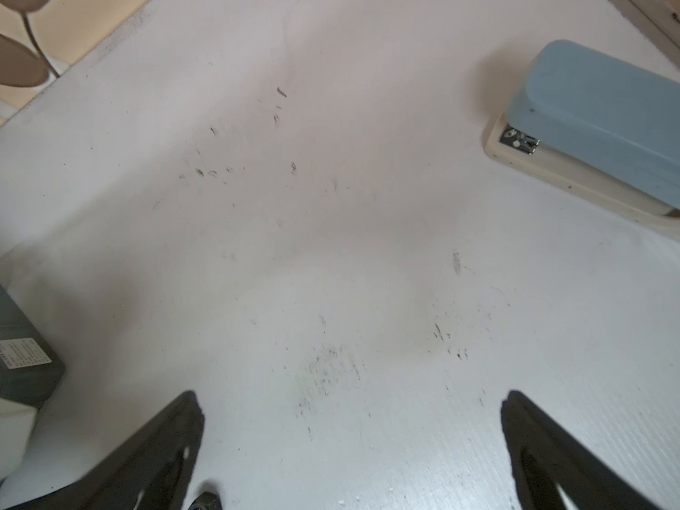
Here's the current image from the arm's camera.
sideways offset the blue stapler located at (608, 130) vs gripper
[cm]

Right 11.4 cm

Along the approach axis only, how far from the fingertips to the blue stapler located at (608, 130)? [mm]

78 mm

